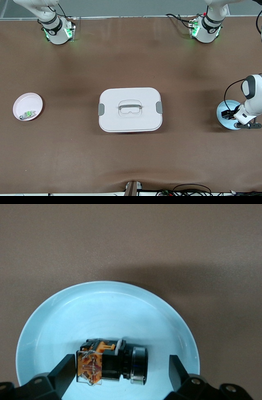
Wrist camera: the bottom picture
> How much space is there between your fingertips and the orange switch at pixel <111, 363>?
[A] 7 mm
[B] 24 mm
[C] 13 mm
[B] 24 mm
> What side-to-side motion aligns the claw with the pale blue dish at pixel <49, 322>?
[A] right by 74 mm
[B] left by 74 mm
[B] left by 74 mm
